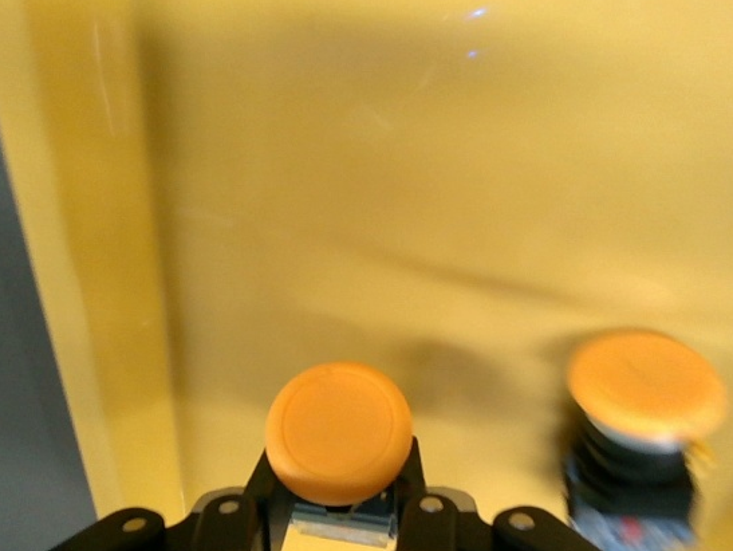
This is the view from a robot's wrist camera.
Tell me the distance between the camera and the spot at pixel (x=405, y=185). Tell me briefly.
Close to 156 millimeters.
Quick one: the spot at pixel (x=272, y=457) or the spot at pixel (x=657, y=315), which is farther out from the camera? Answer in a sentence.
The spot at pixel (x=657, y=315) sits farther back.
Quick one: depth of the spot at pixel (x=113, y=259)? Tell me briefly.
Roughly 165 millimeters.
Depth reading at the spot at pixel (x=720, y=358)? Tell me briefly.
163 millimeters from the camera.
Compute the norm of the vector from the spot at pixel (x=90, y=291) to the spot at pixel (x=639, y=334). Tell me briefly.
Looks like 173 millimeters.
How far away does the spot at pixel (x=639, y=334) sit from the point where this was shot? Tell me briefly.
Maybe 161 millimeters.
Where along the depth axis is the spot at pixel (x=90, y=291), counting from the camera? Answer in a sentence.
It's about 161 millimeters away.
